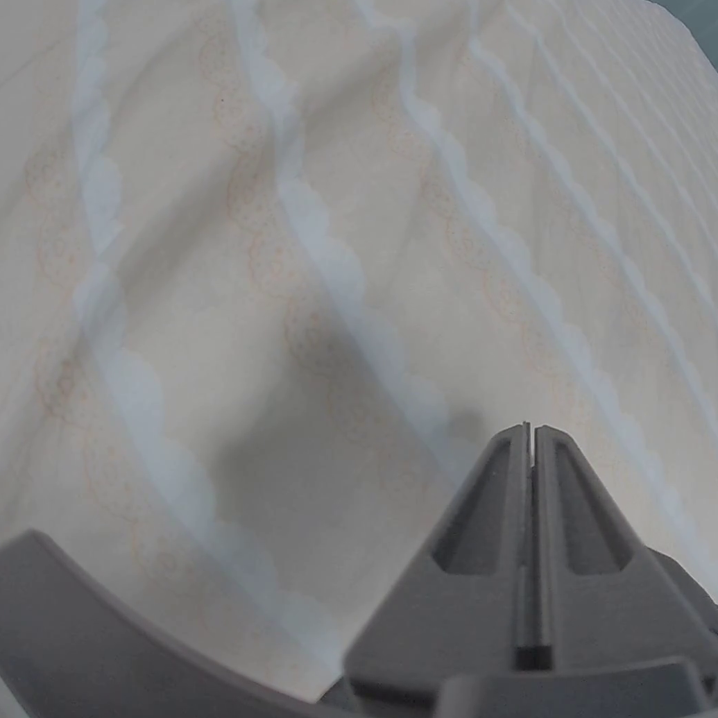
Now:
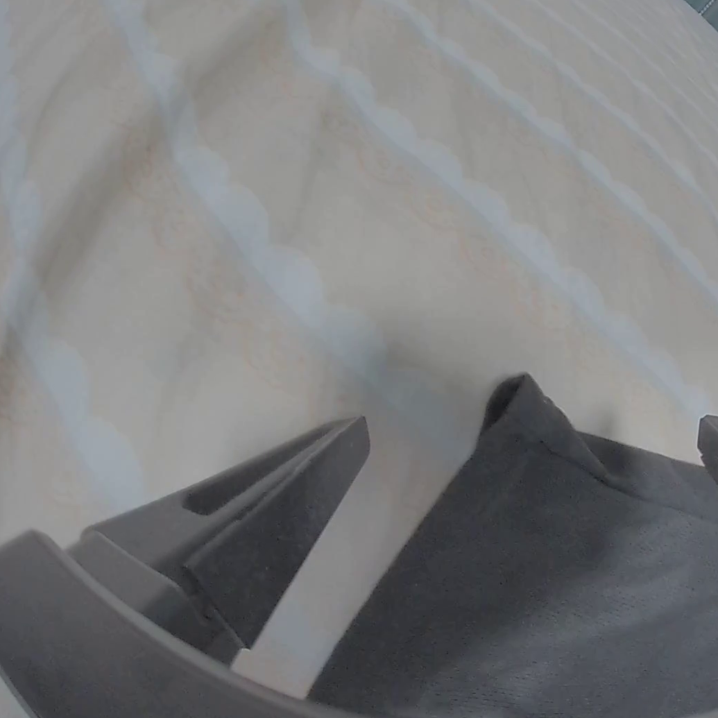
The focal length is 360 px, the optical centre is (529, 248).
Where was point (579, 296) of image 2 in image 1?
[601, 395]
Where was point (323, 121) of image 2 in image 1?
[422, 189]
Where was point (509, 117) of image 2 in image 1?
[575, 214]
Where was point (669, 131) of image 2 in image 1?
[698, 242]
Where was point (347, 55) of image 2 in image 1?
[449, 119]
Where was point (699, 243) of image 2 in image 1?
[702, 357]
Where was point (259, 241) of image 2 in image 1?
[352, 301]
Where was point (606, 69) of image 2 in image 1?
[658, 171]
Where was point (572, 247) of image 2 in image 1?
[604, 350]
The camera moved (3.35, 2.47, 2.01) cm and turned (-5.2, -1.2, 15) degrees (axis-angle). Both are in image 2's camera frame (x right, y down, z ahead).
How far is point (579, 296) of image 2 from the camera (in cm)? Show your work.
Match in image 1: (601, 395)
Lens distortion: too large to triangulate
Depth ≈ 15.3 cm
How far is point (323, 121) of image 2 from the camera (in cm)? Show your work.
Match in image 1: (422, 189)
Lens distortion: too large to triangulate
Depth ≈ 12.9 cm
